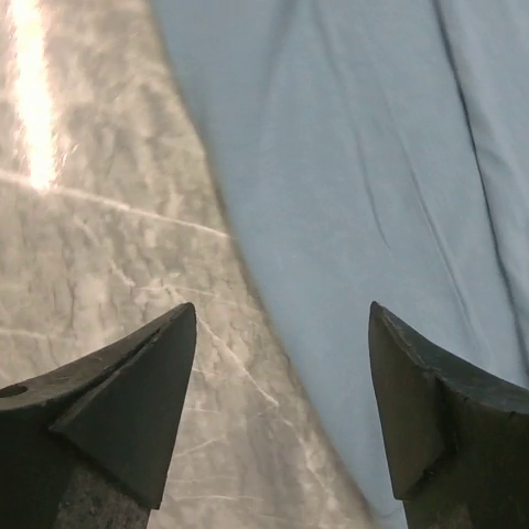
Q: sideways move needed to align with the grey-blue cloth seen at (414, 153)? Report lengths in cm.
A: 7.7 centimetres to the right
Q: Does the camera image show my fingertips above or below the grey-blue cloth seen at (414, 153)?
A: below
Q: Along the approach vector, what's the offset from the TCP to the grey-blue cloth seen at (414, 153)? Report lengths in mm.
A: around 139 millimetres
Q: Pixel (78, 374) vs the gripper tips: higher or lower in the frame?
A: lower
